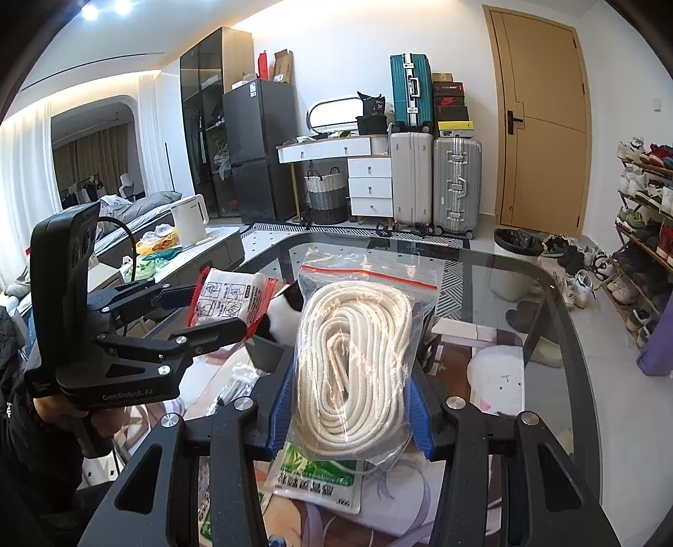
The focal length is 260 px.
### Which has the larger distance to the camera, the green-printed packet seen at [319, 475] or the spot at [308, 272]? Format: JSON
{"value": "green-printed packet seen at [319, 475]"}

### Depth reading at the spot at [158, 370], in cm? Roughly is fine. Format: JSON
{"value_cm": 10}

### Checking: how far is the spot at [337, 509] from my camera right now, in cm? Roughly is fine. Format: JSON
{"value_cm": 16}

